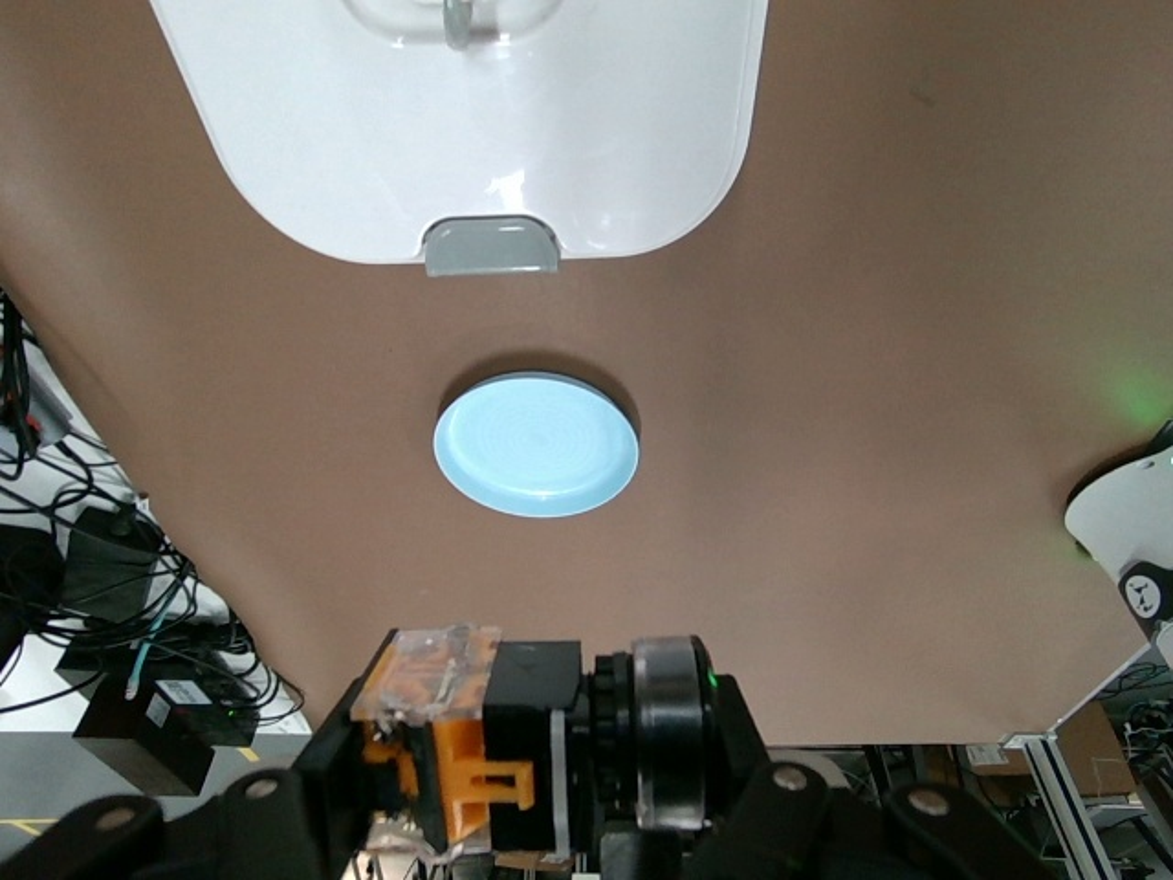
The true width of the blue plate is 0.186 m.
